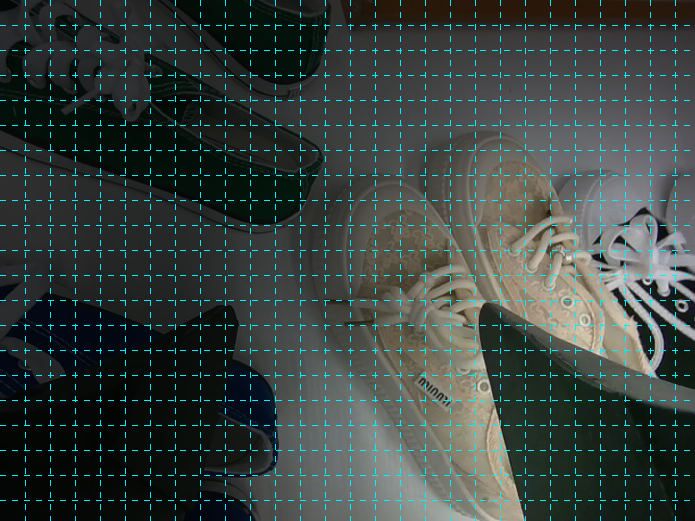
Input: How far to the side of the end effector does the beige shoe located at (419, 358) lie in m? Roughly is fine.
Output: 0.04 m right.
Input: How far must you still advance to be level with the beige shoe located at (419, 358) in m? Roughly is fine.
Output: 0.04 m.
